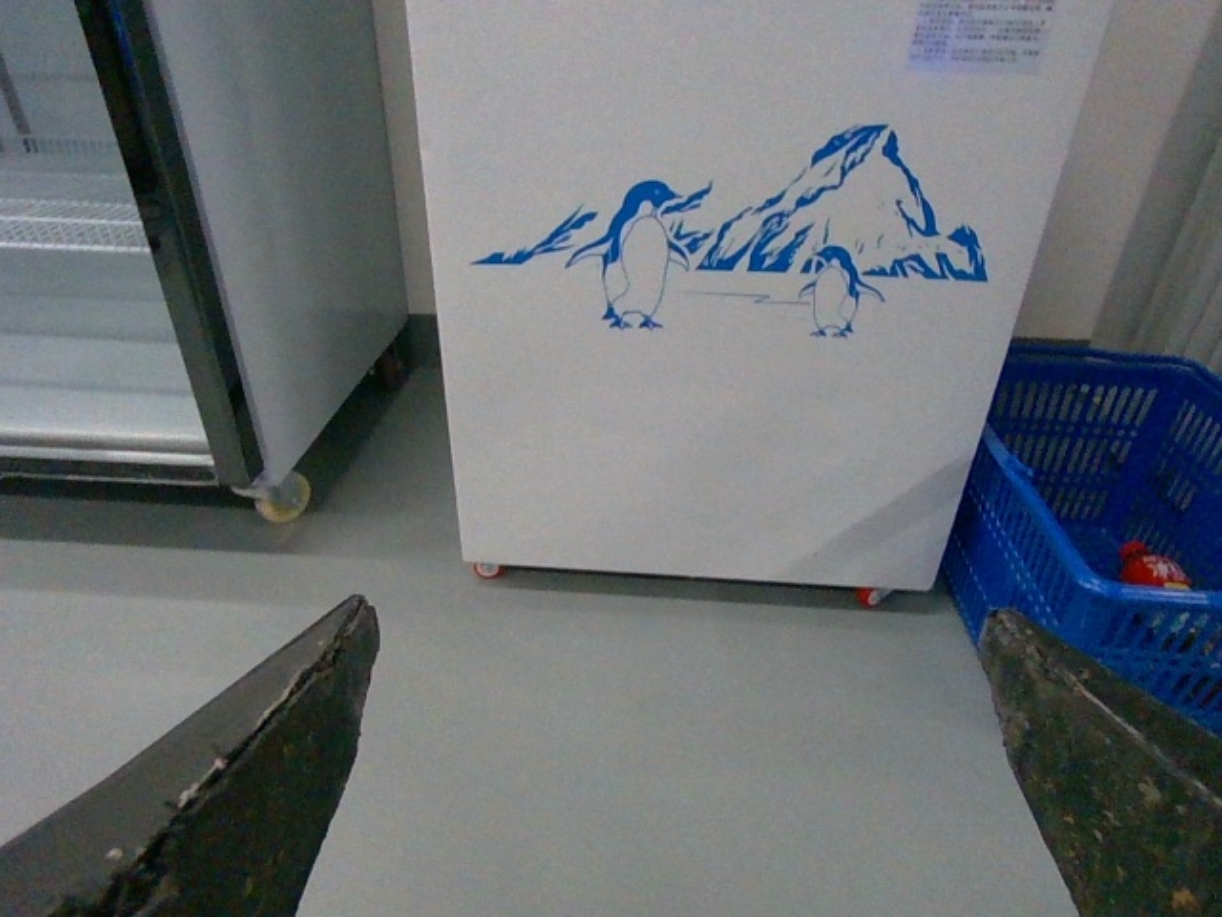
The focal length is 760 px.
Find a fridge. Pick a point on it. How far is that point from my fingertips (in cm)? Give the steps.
Where the fingertips would meet: at (677, 630), depth ≈ 10.2 cm
Fridge: at (736, 230), depth ≈ 61.4 cm
Forward = object depth - fingertip depth = 61.4 - 10.2 = 51.2 cm
Right of the fingertips ≈ 9.2 cm
Down from the fingertips ≈ -21.5 cm
Distance = sqrt(forward^2 + right^2 + down^2) = sqrt(51.2^2 + 9.2^2 + (-21.5)^2) = 56.3 cm
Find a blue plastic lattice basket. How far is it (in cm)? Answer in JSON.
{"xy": [1100, 447], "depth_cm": 92.1}
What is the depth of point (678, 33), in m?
0.55
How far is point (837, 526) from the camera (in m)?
0.76
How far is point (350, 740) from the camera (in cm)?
9.1
